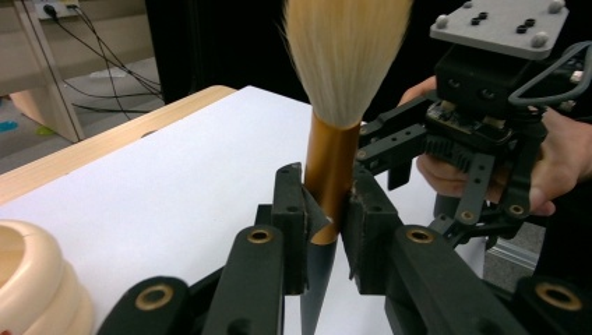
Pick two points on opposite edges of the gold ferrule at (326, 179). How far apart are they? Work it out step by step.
Physical size ≈ 1.4 cm
Opposite edges: (305, 177), (351, 183)
Size in pixels = sqrt((351 - 305)^2 + (183 - 177)^2) = 46 px
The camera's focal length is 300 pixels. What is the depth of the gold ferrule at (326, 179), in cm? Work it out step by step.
Distance from the camera = focal length * physical size / size in pixels = 300 * 1.4 / 46 = 9.1 cm
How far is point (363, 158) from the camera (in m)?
0.181
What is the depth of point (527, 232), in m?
1.204
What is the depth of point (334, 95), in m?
0.075
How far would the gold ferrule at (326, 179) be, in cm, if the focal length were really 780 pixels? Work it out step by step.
Distance from the camera = focal length * physical size / size in pixels = 780 * 1.4 / 46 = 23.7 cm
